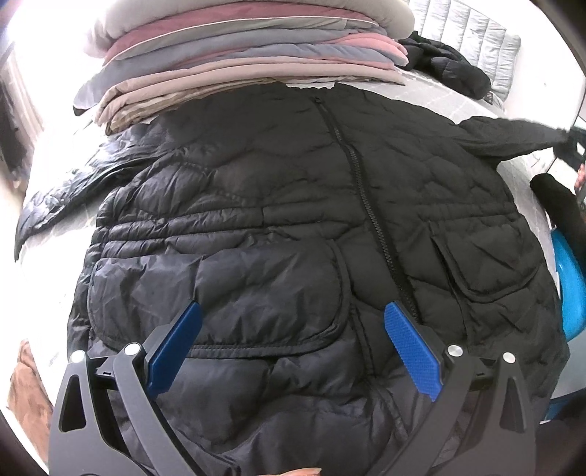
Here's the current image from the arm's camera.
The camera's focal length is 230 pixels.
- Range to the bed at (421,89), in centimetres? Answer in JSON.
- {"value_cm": 47.5}
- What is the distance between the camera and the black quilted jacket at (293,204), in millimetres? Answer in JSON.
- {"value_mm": 194}
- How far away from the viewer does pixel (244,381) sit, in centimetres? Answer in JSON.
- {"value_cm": 10.6}
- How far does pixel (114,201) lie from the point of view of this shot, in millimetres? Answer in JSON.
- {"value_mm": 189}
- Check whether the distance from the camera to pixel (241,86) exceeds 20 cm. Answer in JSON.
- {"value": true}
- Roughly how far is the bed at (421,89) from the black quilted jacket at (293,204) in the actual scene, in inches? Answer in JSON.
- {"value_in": 24.2}
